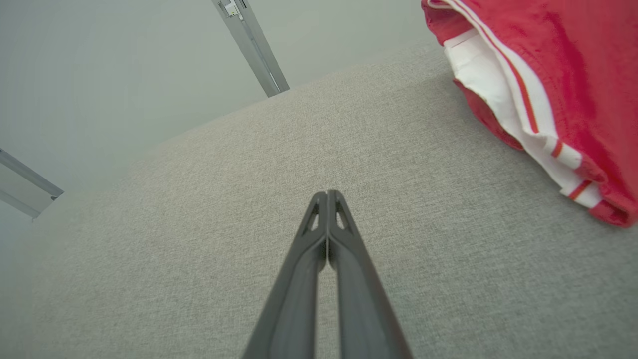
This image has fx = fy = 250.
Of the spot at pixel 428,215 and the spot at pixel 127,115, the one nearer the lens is the spot at pixel 428,215.
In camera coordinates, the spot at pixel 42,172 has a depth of 35.9 inches.
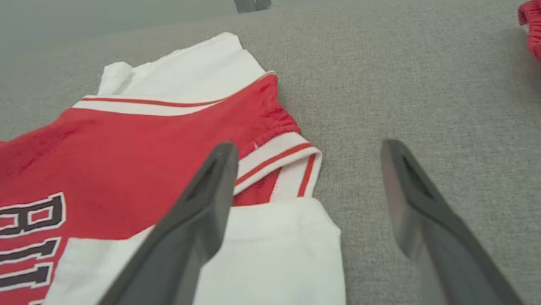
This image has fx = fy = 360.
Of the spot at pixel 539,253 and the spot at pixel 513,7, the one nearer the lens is the spot at pixel 539,253.
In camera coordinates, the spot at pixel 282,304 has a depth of 6.0 inches.
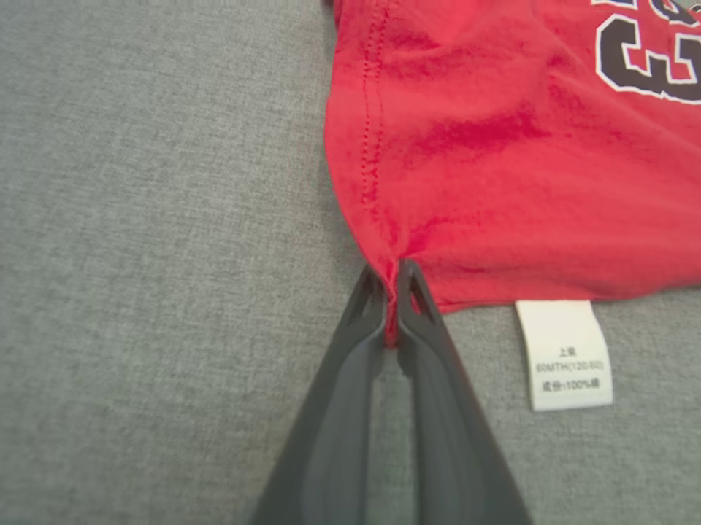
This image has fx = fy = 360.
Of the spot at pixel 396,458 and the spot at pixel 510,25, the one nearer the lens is the spot at pixel 396,458.
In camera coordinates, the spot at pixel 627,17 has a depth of 7.0 inches.
